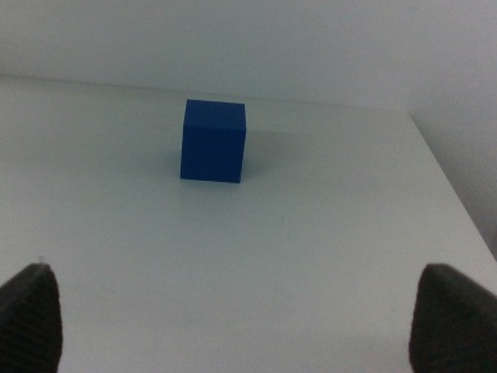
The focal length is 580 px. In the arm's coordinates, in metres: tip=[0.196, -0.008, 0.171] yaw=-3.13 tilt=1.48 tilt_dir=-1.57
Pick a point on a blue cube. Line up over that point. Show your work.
Blue cube: pixel (213, 119)
Spot straight below the gripper: below the image
Gap right in the image ≈ 0.007 m
Gap up in the image ≈ 0.346 m
Image right, in the arm's axes = (cos(yaw), sin(yaw)) = (cos(-3.13), sin(-3.13)) = (-1.000, -0.012)
Image up, in the arm's axes = (-sin(yaw), cos(yaw)) = (0.012, -1.000)
Move = gap right * image right + gap up * image up = 0.007 * (-1.000, -0.012) + 0.346 * (0.012, -1.000) = (-0.003, -0.346) m
Target = tip + move = (0.196, -0.008) + (-0.003, -0.346) = (0.193, -0.354) m
Length of the move = sqrt((-0.003)^2 + (-0.346)^2) = 0.346 m
Lined up before moving (within 0.02 m)? 0.346 >= 0.02, so no
